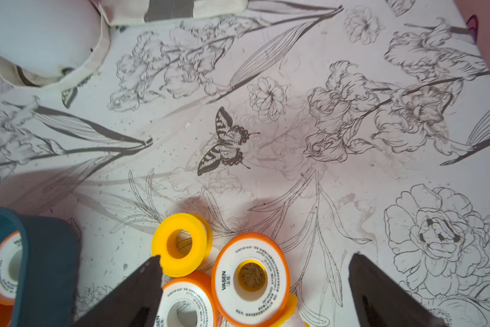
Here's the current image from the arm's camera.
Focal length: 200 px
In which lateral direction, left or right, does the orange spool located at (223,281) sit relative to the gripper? Left
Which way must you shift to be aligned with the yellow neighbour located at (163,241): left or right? Left
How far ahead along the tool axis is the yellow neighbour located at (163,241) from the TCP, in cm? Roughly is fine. 8 cm
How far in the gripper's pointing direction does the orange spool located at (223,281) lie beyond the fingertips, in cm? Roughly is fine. 5 cm
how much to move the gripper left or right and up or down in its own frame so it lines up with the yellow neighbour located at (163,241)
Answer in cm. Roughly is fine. Left 10 cm; down 8 cm
